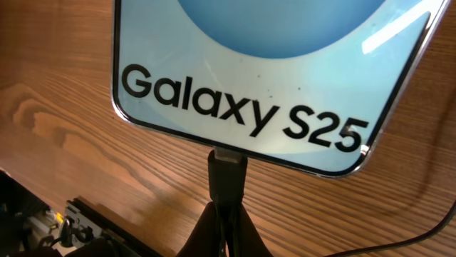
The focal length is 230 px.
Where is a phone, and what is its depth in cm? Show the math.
Location: (269, 78)
Edges: (112, 88), (403, 88)
Size in pixels = 403 - 112 = 291 px
Actual size ≈ 7.0 cm
Distance = focal length × actual size / size in pixels = 230 × 7.0 / 291 = 5.5 cm
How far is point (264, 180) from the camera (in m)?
0.285
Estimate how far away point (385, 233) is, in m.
0.230
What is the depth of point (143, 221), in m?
0.379
